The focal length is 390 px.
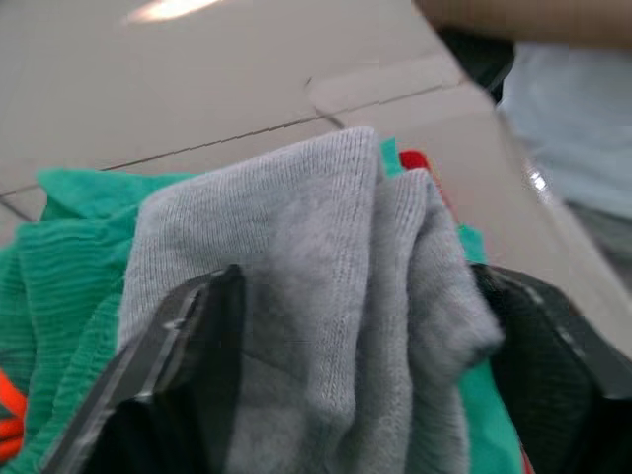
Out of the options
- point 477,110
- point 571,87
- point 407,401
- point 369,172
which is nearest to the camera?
point 407,401

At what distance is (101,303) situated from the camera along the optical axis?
108 millimetres

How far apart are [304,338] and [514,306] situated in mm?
44

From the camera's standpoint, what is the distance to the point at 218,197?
0.358 ft

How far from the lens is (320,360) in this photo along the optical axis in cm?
7.9

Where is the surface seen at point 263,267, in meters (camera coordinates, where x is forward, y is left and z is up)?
(0.107, 0.015, -0.009)

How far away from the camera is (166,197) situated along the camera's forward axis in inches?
4.43

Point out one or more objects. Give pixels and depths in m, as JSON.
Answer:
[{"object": "socks", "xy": [326, 296], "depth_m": 0.082}]

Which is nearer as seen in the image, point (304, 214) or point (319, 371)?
point (319, 371)

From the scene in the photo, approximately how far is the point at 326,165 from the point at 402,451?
0.218 feet

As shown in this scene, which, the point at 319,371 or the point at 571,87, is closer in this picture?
the point at 319,371

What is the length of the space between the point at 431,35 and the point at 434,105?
6.7cm

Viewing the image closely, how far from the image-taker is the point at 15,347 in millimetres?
106

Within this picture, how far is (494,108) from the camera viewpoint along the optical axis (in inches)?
8.46

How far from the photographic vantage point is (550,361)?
67 mm

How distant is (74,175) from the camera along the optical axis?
131mm

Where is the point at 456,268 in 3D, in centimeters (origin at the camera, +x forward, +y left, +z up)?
(8.6, -3.2, -0.7)

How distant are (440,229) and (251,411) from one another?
0.062 meters
